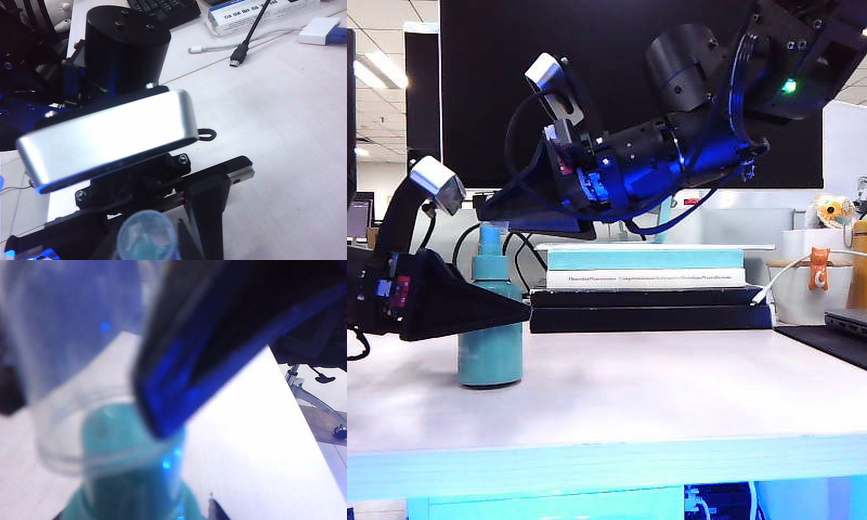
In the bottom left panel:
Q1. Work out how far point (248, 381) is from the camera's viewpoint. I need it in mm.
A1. Estimated at 281 millimetres.

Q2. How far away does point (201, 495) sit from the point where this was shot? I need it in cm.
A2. Its depth is about 16.7 centimetres.

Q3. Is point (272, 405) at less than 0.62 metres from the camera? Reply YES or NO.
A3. YES

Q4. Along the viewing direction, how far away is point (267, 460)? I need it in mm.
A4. The depth is 199 millimetres.

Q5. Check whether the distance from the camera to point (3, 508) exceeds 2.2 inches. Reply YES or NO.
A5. YES

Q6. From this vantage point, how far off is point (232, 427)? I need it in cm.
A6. It's roughly 22.2 centimetres from the lens.

